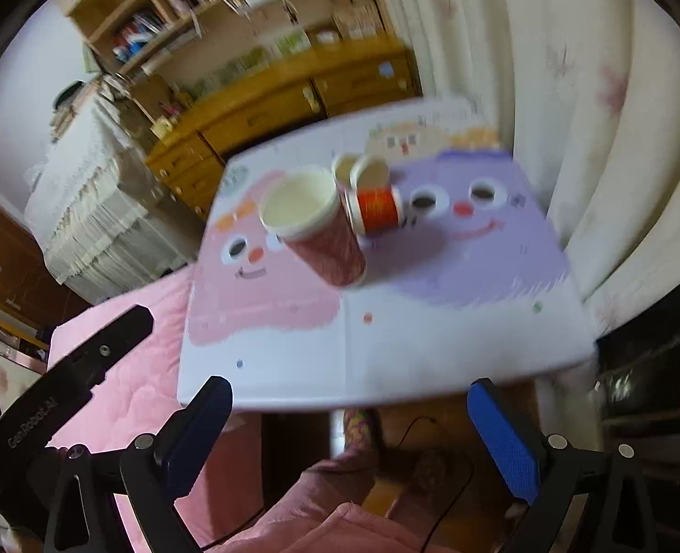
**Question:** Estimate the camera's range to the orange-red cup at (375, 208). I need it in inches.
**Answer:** 20.8

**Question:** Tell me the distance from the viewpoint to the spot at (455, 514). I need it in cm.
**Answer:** 77.1

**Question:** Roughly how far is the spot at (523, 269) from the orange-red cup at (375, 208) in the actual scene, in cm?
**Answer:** 29.4

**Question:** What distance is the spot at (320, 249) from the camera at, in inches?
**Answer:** 16.4

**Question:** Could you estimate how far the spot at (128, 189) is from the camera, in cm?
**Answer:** 142.2

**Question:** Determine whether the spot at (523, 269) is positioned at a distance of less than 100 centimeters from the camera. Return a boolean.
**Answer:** true

